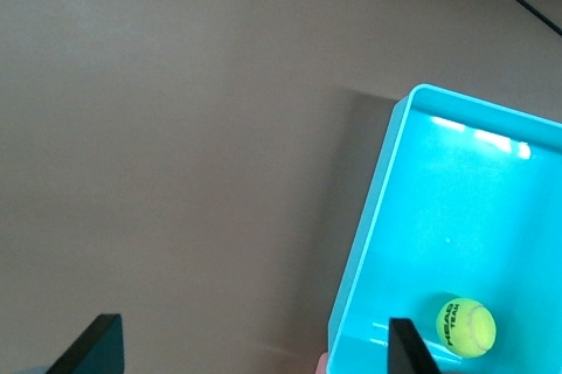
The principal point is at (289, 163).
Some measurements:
Report x, y, z in metres for the tennis ball, relative to the camera, with axes x right, y down, z forward. -> [0.196, 0.182, 0.496]
